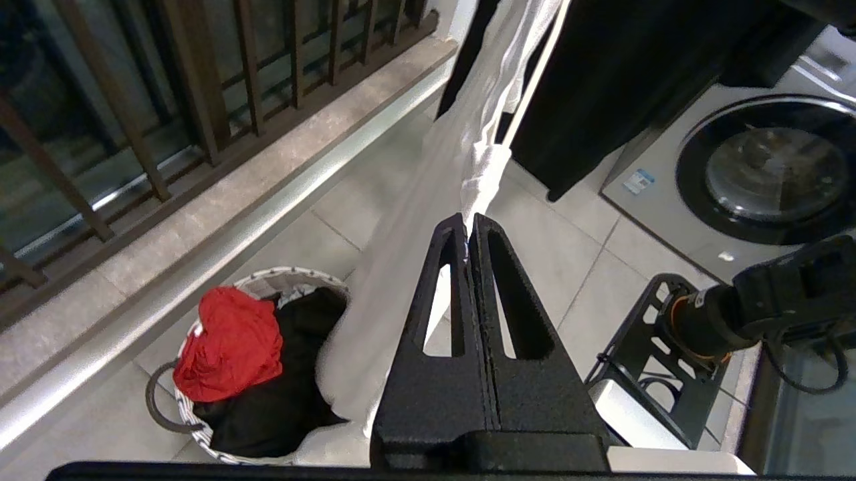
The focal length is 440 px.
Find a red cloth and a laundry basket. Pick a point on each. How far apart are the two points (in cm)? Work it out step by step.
Red cloth: pixel (230, 358), depth: about 76.4 cm
Laundry basket: pixel (292, 281), depth: about 88.8 cm
Difference across the image: about 14.5 cm
Depth difference = 88.8 - 76.4 = 12.4 cm
Straight-line distance = sqrt(difference across the image^2 + depth difference^2) = sqrt(14.5^2 + 12.4^2) = 19.1 cm
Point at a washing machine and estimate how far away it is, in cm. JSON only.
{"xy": [735, 188], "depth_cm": 132.8}
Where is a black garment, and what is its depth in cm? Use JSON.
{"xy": [263, 421], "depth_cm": 76.6}
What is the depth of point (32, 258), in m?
0.784
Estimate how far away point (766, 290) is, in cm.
47.9
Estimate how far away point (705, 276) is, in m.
1.580
